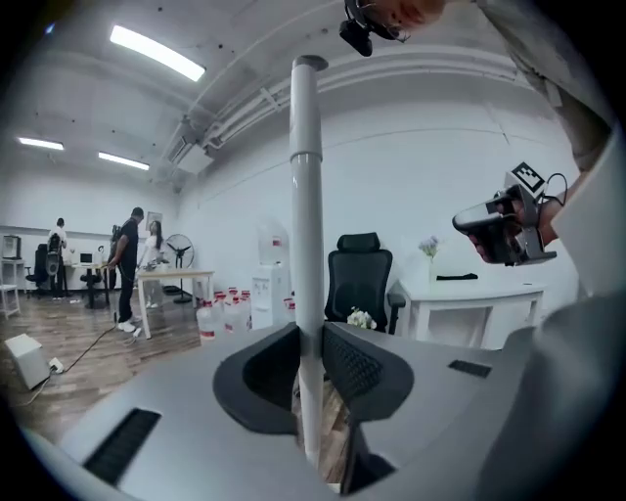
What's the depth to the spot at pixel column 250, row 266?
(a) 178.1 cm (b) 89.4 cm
(a) 178.1 cm
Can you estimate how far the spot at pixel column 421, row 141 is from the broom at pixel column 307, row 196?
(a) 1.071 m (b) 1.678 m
(b) 1.678 m
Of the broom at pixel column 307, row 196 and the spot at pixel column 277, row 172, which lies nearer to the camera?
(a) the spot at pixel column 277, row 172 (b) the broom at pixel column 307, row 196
(b) the broom at pixel column 307, row 196
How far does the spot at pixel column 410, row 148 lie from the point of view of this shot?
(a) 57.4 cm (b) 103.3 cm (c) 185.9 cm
(b) 103.3 cm
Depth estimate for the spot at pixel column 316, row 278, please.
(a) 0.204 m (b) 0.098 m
(b) 0.098 m
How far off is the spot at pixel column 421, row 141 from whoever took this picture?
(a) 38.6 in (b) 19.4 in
(a) 38.6 in
